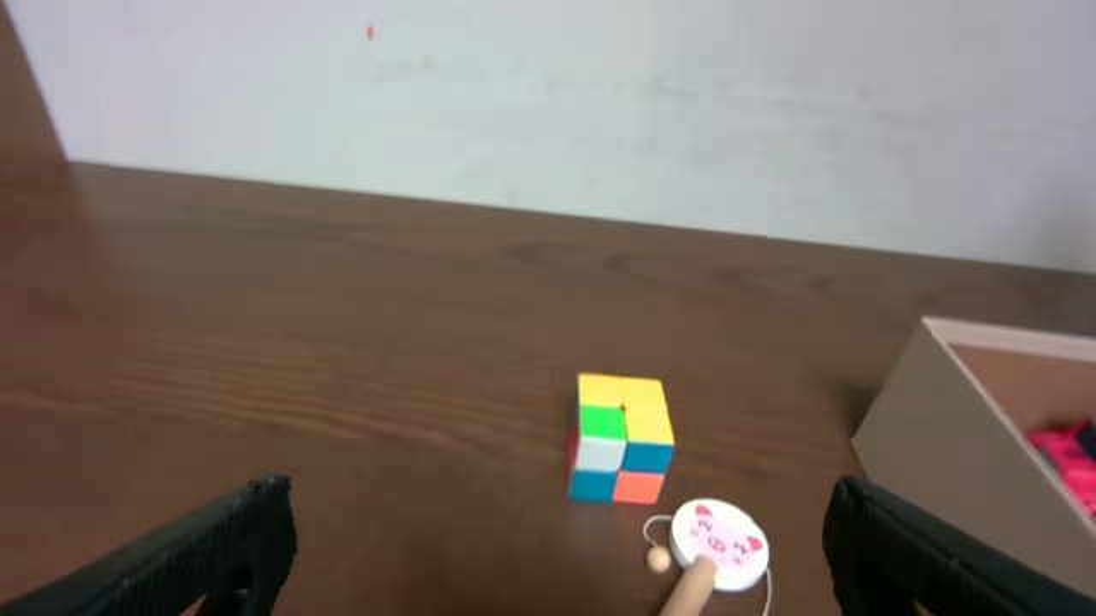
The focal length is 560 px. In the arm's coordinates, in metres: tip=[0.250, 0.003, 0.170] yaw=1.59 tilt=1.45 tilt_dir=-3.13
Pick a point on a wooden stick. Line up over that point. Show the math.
Wooden stick: pixel (690, 582)
Spot straight below the gripper: below the picture
Offset right in the picture: about 0.086 m
Offset up in the picture: about 0.090 m
Picture right, in the arm's axes = (cos(yaw), sin(yaw)) = (cos(1.59), sin(1.59)) = (-0.019, 1.000)
Picture up, in the arm's axes = (-sin(yaw), cos(yaw)) = (-1.000, -0.019)
Move = offset right * picture right + offset up * picture up = 0.086 * (-0.019, 1.000) + 0.090 * (-1.000, -0.019) = (-0.092, 0.084) m
Goal = tip + move = (0.250, 0.003) + (-0.092, 0.084) = (0.158, 0.087) m
Distance to move = sqrt((-0.092)^2 + 0.084^2) = 0.125 m
Lined up before the move (within 0.02 m)? 0.125 >= 0.02, so no
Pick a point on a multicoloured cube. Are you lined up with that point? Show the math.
Multicoloured cube: pixel (622, 442)
Spot straight below the gripper: below the picture
Offset right in the picture: about 0.051 m
Offset up in the picture: about 0.143 m
Picture right, in the arm's axes = (cos(yaw), sin(yaw)) = (cos(1.59), sin(1.59)) = (-0.019, 1.000)
Picture up, in the arm's axes = (-sin(yaw), cos(yaw)) = (-1.000, -0.019)
Move = offset right * picture right + offset up * picture up = 0.051 * (-0.019, 1.000) + 0.143 * (-1.000, -0.019) = (-0.144, 0.048) m
Goal = tip + move = (0.250, 0.003) + (-0.144, 0.048) = (0.106, 0.051) m
Distance to move = sqrt((-0.144)^2 + 0.048^2) = 0.152 m
Lined up (within 0.02 m)? 0.152 >= 0.02, so no
